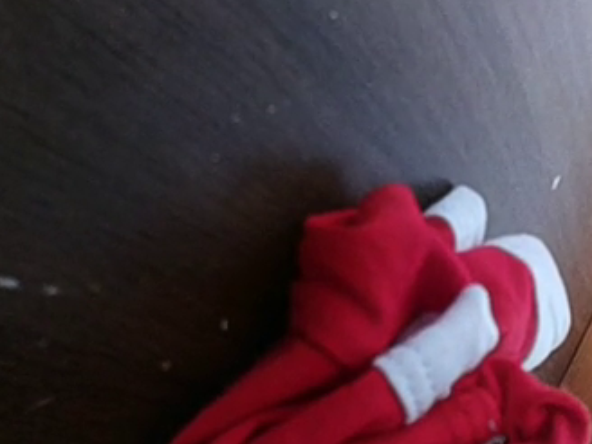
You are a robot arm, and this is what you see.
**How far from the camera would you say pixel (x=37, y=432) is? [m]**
0.063 m

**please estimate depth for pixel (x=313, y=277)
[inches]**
3.3 in

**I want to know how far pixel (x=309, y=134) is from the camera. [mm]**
82 mm

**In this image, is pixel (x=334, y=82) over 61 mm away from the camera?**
yes

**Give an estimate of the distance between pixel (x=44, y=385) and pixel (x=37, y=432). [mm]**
7 mm

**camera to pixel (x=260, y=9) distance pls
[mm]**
68 mm

